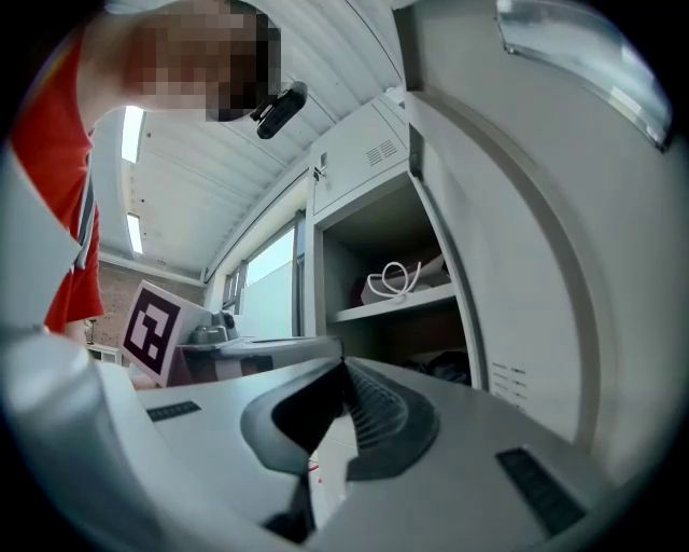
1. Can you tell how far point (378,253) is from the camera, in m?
0.578
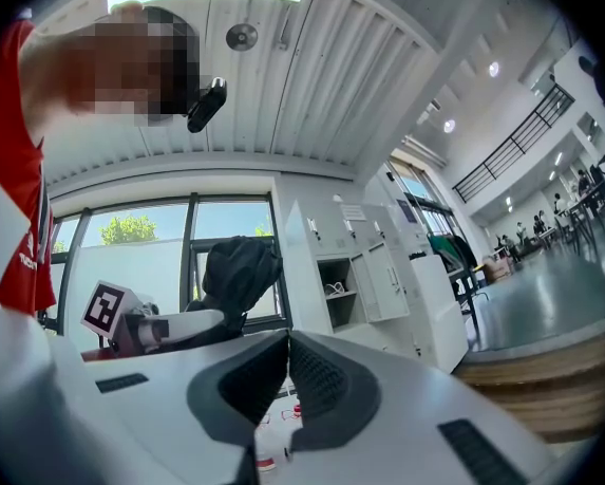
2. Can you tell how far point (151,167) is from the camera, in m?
1.212
